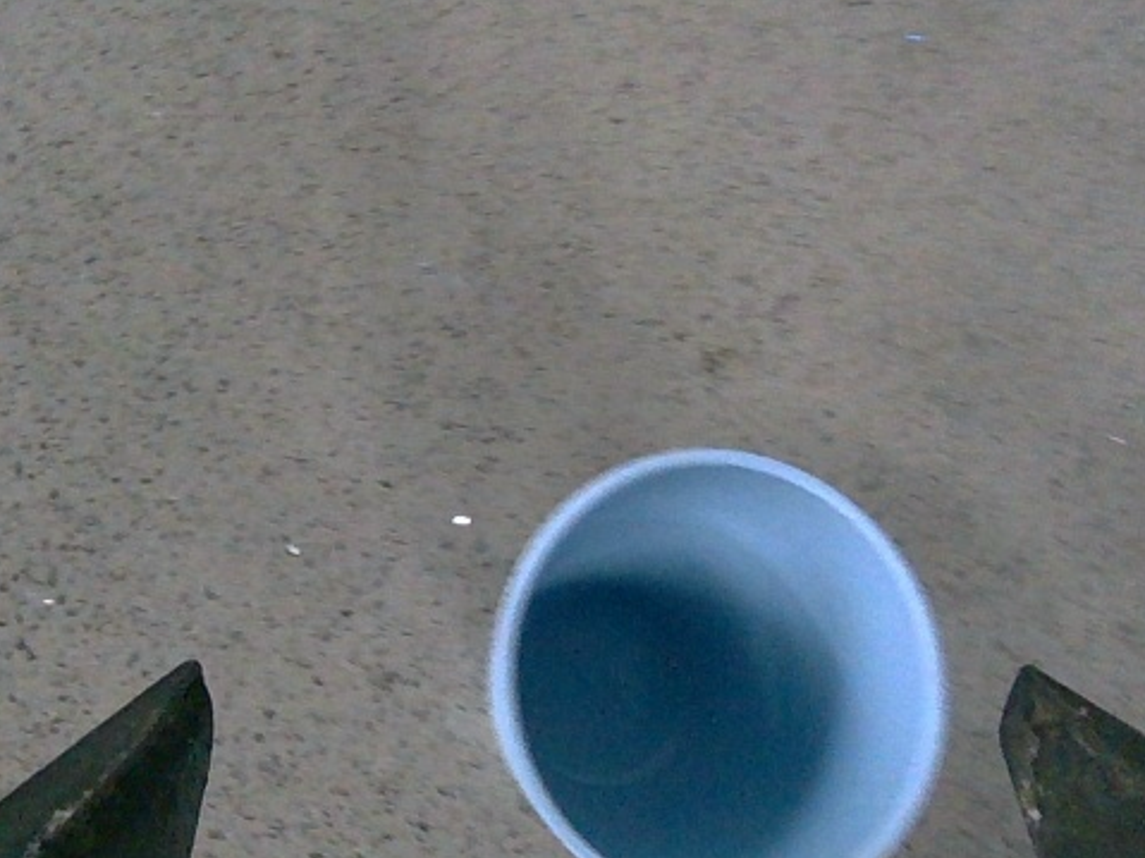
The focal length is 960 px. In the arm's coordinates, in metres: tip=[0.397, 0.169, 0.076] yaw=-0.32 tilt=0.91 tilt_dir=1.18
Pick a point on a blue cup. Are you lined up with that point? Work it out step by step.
Blue cup: at (778, 677)
Spot straight below the gripper: (529, 760)
Offset right in the picture ≈ 0.062 m
Offset up in the picture ≈ 0.026 m
Picture right, in the arm's axes = (cos(yaw), sin(yaw)) = (cos(-0.32), sin(-0.32)) = (0.949, -0.315)
Picture up, in the arm's axes = (-sin(yaw), cos(yaw)) = (0.315, 0.949)
Move = offset right · picture right + offset up · picture up = 0.062 · (0.949, -0.315) + 0.026 · (0.315, 0.949) = (0.067, 0.005) m
Target = tip + move = (0.397, 0.169) + (0.067, 0.005) = (0.464, 0.174) m
Length of the move = √(0.067² + 0.005²) = 0.067 m
Lined up (within 0.02 m)? 0.067 ≥ 0.02, so no
